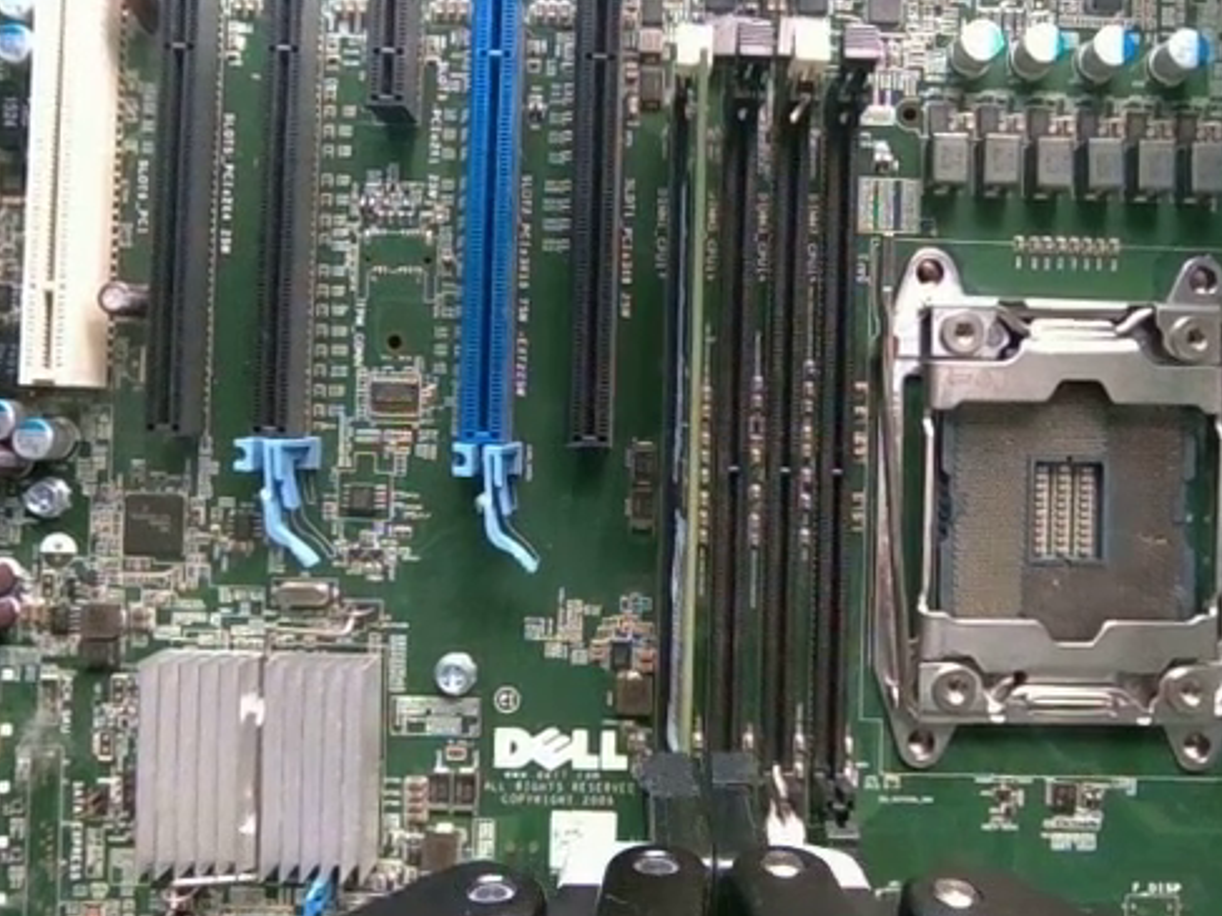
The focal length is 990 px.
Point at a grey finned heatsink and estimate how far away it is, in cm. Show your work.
Pixel: (259, 746)
Opposite edges: (139, 762), (380, 766)
Size in the image = √((380 - 139)² + (766 - 762)²) = 241 px
Actual size ≈ 4.6 cm
Depth = focal length × actual size / size in the image = 990 × 4.6 / 241 = 18.9 cm
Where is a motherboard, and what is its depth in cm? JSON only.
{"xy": [583, 289], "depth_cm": 19.7}
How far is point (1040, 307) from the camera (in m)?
0.197
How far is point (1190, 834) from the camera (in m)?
0.200
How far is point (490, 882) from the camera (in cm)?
8.9
